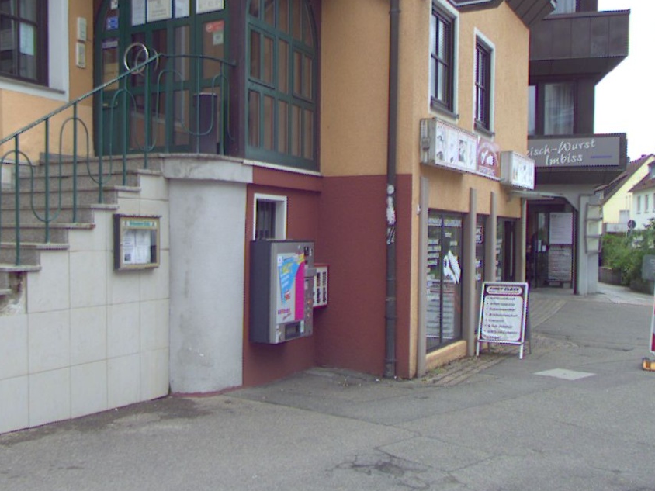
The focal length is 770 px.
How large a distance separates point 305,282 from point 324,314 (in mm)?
1161

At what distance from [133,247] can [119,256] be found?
23 centimetres

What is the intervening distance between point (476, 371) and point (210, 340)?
145 inches

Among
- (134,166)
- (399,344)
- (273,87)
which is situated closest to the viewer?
(134,166)

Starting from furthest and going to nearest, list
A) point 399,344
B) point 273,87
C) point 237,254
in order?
1. point 399,344
2. point 273,87
3. point 237,254

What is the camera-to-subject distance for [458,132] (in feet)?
32.4

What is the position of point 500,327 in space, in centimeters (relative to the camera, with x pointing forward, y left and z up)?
(1153, -243, -113)

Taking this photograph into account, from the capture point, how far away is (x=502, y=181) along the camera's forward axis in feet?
42.4

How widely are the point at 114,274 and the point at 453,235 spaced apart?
19.8 feet

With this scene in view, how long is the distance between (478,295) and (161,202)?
258 inches

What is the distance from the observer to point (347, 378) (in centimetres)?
870

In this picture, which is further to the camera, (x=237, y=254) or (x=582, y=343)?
(x=582, y=343)

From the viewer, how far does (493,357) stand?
35.8 ft

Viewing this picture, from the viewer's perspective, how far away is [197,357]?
23.7 ft

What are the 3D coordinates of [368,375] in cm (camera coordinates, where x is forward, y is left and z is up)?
(892, -44, -142)

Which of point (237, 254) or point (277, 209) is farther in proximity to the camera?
point (277, 209)

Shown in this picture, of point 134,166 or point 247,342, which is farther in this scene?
point 247,342

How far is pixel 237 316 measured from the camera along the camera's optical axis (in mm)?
7726

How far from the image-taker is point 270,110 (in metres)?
9.73

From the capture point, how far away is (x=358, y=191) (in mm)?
9325

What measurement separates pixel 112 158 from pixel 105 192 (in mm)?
866

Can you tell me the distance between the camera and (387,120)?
30.1ft

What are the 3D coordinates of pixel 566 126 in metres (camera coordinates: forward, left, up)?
(20.80, -5.98, 2.91)
